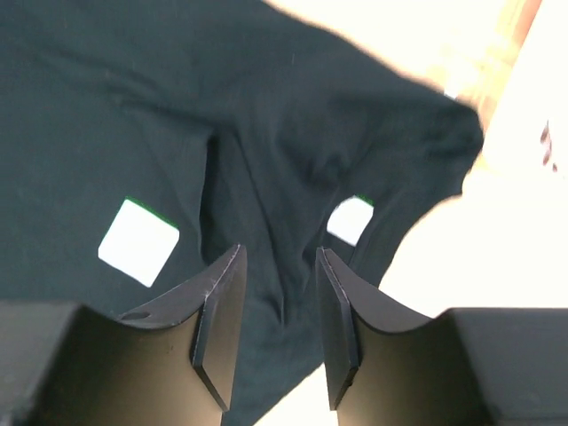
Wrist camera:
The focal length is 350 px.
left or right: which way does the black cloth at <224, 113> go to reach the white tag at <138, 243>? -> left
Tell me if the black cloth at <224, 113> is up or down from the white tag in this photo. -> up
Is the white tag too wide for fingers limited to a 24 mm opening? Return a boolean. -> True
